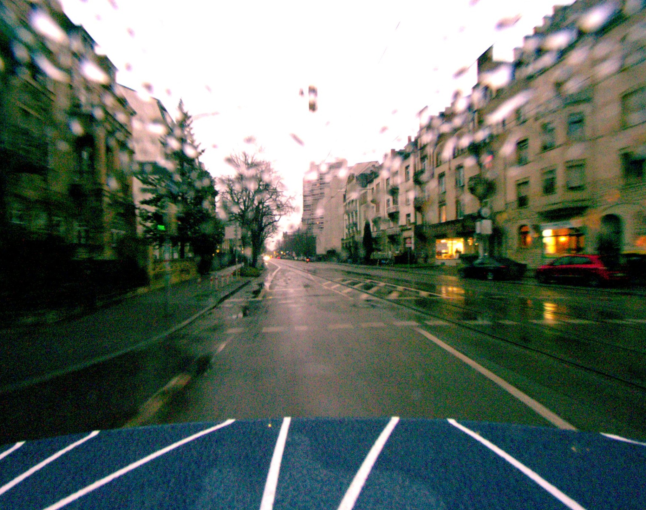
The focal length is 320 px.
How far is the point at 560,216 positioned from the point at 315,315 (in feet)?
76.1

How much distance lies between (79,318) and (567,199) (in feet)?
91.0

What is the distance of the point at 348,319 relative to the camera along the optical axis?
8.21 metres

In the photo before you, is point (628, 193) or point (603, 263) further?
point (628, 193)

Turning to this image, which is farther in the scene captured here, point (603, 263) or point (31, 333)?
point (603, 263)

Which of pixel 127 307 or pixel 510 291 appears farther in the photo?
pixel 510 291

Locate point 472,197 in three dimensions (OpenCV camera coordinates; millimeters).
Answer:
(14802, -5816, 34319)

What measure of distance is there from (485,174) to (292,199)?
98.0 ft

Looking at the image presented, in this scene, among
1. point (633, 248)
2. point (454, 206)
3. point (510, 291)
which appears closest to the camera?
point (510, 291)

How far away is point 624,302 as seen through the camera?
37.7 ft

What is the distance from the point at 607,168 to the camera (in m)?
21.8

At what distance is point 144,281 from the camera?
1256 cm

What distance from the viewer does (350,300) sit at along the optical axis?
11.3m

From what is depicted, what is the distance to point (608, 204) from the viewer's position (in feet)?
71.3

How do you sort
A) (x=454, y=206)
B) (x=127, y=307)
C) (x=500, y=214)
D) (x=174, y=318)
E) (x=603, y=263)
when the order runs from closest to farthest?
(x=174, y=318)
(x=127, y=307)
(x=603, y=263)
(x=500, y=214)
(x=454, y=206)

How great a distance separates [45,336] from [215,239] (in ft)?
53.1

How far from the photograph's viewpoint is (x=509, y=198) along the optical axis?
29575mm

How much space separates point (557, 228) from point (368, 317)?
74.9 ft

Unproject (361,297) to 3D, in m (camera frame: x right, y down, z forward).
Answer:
(1.31, 1.57, 11.91)

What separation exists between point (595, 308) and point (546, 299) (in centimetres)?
207

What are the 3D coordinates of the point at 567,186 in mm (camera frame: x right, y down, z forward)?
(15909, -4547, 23197)

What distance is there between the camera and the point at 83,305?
8.08m

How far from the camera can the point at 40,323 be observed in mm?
6369
